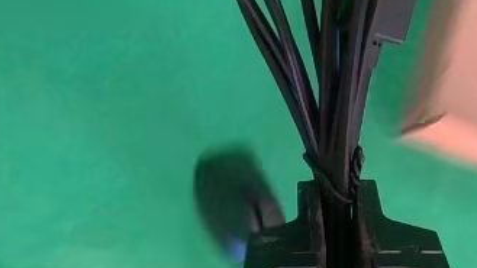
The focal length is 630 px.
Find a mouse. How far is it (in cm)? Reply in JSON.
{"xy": [231, 200], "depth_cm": 36.2}
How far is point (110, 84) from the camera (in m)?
0.344
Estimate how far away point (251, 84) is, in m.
0.364
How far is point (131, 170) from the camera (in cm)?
34.8
